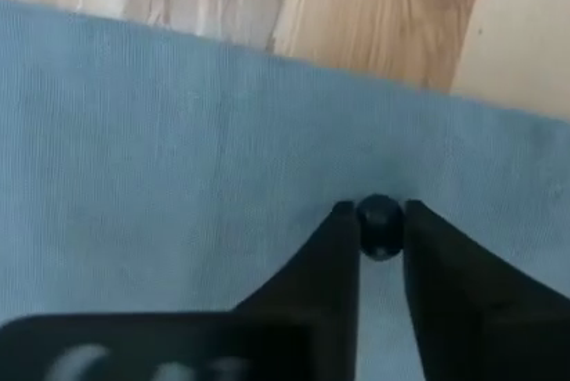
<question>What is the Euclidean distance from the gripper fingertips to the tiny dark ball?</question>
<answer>0.4 cm</answer>
